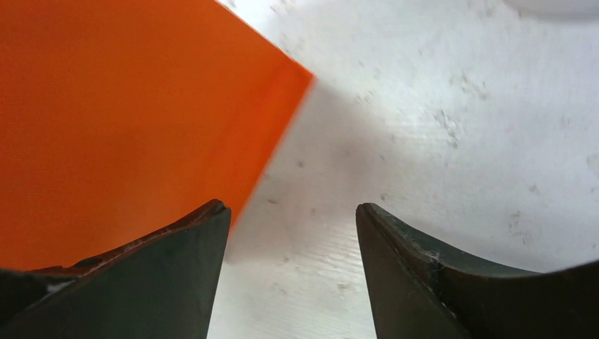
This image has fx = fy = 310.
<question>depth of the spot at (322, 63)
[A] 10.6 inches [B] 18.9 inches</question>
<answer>[A] 10.6 inches</answer>
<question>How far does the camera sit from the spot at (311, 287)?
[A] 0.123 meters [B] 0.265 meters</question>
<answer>[B] 0.265 meters</answer>
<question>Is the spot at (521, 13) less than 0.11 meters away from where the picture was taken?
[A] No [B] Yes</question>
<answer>[A] No</answer>
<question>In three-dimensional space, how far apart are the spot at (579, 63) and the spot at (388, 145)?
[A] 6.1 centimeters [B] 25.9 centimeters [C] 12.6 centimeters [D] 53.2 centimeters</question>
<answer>[C] 12.6 centimeters</answer>
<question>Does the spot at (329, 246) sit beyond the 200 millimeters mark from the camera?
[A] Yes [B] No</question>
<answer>[A] Yes</answer>
